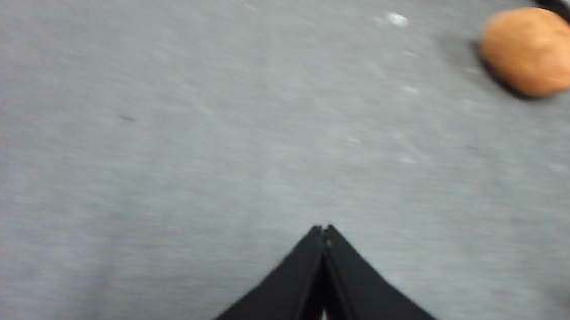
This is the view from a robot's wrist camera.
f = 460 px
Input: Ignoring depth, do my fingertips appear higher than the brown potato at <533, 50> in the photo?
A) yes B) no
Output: B)
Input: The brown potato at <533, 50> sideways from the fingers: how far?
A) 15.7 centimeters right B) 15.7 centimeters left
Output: A)
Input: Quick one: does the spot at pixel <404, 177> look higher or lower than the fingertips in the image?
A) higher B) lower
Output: A)
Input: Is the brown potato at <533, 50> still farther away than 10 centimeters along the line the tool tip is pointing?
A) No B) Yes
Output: B)
